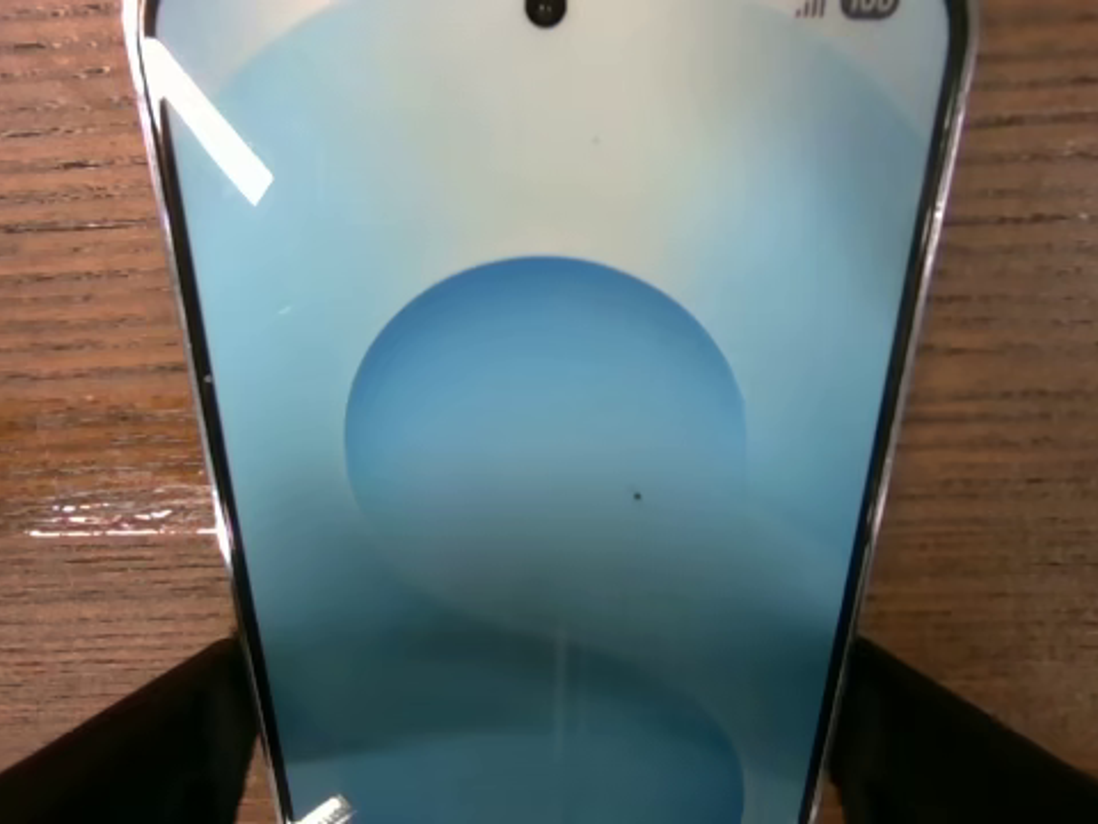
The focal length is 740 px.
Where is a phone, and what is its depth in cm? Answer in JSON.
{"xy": [552, 218], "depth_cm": 7.0}
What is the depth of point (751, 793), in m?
0.097
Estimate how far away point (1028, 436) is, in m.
0.086
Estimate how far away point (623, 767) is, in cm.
9.4
